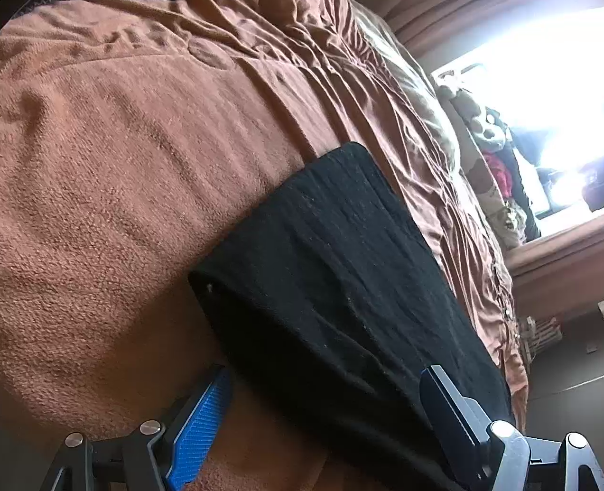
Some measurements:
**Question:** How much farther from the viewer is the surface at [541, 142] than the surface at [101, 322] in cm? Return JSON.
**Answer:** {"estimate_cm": 128.5}

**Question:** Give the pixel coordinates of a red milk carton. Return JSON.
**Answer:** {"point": null}

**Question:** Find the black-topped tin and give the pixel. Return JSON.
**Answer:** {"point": null}

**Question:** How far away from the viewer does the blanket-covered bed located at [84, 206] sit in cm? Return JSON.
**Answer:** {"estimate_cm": 9.8}

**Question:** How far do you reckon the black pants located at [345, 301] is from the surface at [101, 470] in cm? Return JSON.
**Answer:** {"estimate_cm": 13.6}

